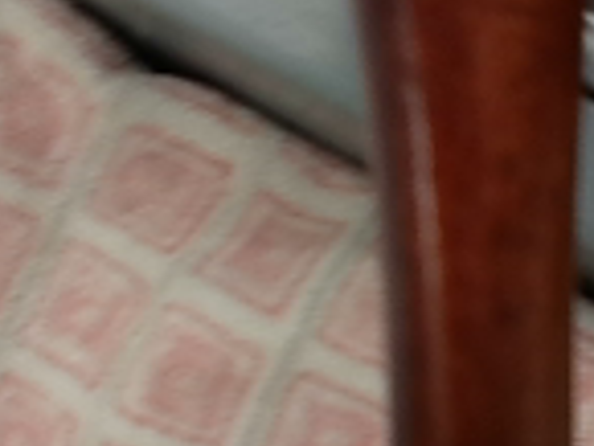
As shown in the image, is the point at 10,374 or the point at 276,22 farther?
the point at 10,374

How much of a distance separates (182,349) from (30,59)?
0.149ft

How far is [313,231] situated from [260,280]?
11mm

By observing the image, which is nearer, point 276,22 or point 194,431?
point 276,22

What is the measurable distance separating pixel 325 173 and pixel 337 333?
0.085 feet

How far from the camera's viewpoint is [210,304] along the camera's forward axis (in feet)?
0.582

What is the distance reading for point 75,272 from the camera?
0.188 metres

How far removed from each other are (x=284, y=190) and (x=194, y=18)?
34 mm

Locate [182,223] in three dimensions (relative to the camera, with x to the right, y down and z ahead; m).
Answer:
(-0.017, 0.000, 0.185)

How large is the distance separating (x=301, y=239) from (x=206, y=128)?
0.021m

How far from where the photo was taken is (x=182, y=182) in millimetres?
184

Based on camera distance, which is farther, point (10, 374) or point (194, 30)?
point (10, 374)

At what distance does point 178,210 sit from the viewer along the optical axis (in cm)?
18.6

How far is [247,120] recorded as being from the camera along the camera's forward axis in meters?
0.183

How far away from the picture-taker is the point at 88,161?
18.4cm

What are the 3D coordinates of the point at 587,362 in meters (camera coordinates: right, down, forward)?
(0.039, 0.019, 0.167)

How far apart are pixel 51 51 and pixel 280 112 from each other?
0.107 ft

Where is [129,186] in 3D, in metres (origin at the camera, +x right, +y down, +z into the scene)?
(-0.024, -0.005, 0.185)

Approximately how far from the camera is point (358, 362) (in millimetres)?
171

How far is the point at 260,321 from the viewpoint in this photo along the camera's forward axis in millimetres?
174

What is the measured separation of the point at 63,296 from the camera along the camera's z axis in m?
0.188
